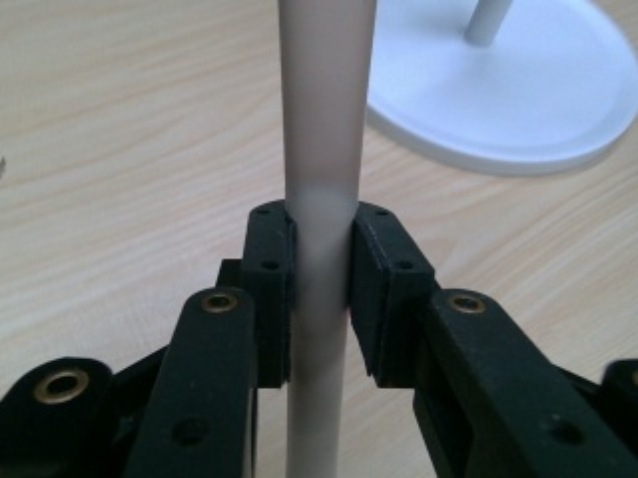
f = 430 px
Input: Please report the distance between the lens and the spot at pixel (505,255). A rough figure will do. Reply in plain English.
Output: The z-distance from the camera to the spot at pixel (505,255) is 226 mm.
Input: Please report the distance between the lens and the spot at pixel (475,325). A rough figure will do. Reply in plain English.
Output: The z-distance from the camera to the spot at pixel (475,325) is 71 mm.
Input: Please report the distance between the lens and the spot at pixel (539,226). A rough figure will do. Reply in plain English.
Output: The z-distance from the camera to the spot at pixel (539,226) is 238 mm.
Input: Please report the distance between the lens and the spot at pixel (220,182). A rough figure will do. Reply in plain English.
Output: The z-distance from the camera to the spot at pixel (220,182) is 226 mm.
